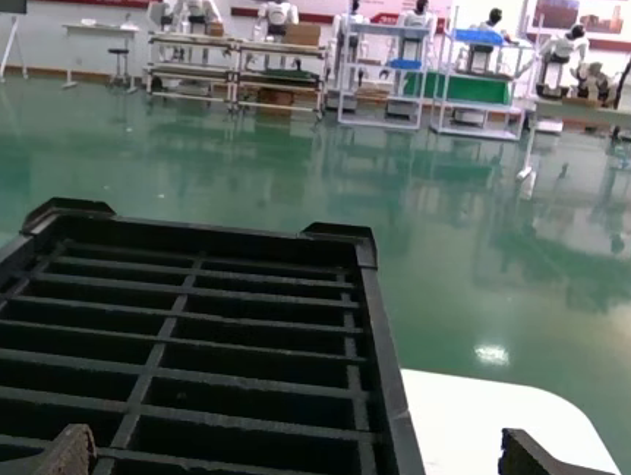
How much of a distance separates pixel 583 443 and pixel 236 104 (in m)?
5.967

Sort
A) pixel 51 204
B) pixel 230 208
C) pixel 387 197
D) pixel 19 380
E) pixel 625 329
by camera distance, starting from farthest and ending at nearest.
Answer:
pixel 387 197
pixel 230 208
pixel 625 329
pixel 51 204
pixel 19 380

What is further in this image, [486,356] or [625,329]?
[625,329]

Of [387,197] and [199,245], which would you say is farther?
[387,197]

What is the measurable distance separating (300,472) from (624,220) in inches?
170.62

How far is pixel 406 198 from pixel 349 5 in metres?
3.499

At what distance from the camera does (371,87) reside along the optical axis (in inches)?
242.41

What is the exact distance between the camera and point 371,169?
4563mm

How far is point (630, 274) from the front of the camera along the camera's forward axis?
3187 millimetres

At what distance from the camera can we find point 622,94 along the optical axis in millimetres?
4338

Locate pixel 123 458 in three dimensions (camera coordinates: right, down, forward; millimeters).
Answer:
(-102, 116, 303)

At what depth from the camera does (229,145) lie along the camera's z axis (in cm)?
474.0

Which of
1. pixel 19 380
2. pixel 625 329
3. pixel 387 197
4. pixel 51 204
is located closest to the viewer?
pixel 19 380

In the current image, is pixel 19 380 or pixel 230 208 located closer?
pixel 19 380

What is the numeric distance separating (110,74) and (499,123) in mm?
4637

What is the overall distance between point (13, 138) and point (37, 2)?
315.1 cm

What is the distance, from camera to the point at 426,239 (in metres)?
3.288

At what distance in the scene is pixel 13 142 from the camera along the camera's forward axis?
4.077m

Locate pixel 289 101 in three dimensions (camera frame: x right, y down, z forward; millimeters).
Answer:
(-292, -1479, 6184)

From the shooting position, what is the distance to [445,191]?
4.232 meters

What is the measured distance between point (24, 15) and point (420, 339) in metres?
6.348

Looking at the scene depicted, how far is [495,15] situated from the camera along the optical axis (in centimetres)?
650.8

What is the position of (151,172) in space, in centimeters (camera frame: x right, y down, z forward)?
(-111.2, -44.1, 379.0)
